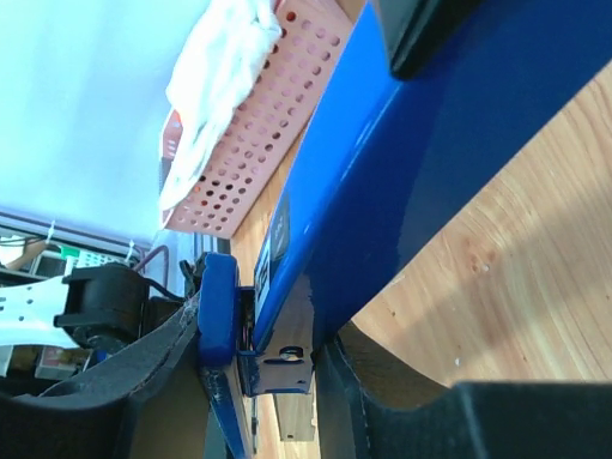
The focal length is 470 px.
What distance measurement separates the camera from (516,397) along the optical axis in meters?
0.03

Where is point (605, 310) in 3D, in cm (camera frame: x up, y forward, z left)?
(-3.4, 19.5, -12.3)

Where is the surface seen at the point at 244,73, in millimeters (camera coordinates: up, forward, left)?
(129, 386, 51)

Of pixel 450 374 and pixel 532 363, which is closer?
pixel 532 363

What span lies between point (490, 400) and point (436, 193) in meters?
0.04

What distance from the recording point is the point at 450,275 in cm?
26.7

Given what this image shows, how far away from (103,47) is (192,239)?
27.6 cm

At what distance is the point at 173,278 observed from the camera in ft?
2.29

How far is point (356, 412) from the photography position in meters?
0.07

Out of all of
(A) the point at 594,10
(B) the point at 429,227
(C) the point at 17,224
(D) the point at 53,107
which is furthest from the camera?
(C) the point at 17,224

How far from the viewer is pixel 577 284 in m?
0.21

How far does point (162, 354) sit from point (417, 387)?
4.9cm

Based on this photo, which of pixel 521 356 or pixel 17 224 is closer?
pixel 521 356

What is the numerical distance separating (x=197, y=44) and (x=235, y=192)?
0.15m

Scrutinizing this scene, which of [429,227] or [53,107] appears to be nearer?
[429,227]

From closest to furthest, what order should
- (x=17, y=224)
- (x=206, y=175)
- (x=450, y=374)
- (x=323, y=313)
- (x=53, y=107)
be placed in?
(x=323, y=313) → (x=450, y=374) → (x=206, y=175) → (x=53, y=107) → (x=17, y=224)

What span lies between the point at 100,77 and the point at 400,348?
21.43 inches

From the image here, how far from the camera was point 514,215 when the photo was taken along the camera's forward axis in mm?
243

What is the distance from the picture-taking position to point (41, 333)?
0.44 m

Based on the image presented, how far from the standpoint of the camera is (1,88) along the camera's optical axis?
1.968 feet

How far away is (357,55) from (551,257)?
0.637 ft

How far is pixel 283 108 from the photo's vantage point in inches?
17.46

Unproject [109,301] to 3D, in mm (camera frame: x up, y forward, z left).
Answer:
(-71, 450, 195)
